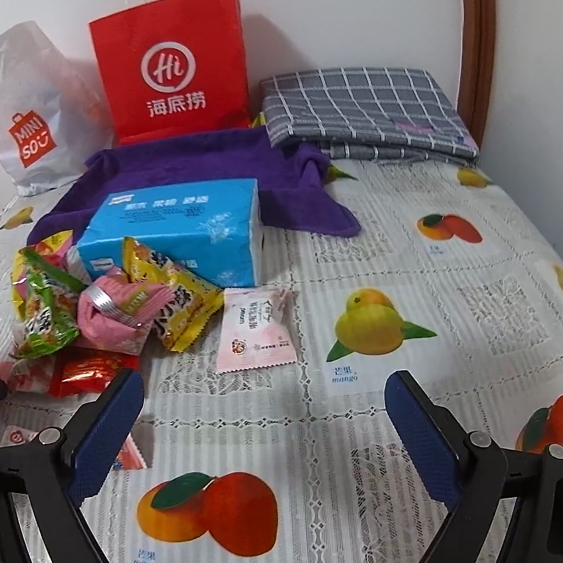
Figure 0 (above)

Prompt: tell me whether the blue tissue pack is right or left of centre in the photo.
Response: left

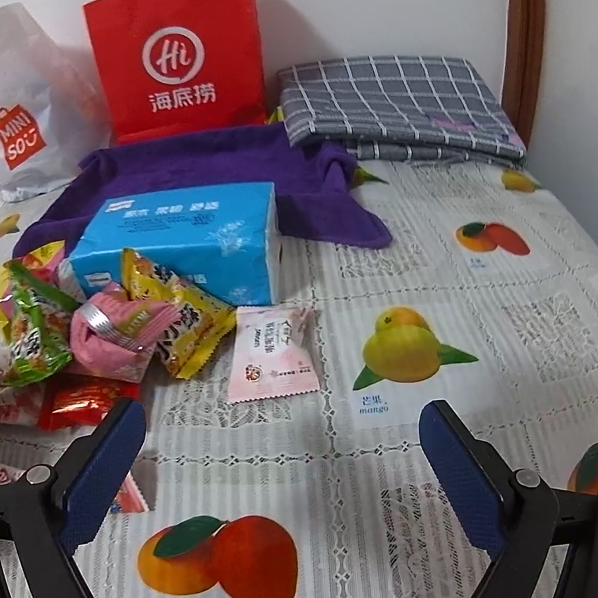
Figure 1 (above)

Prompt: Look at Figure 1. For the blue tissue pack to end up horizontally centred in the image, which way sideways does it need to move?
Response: right

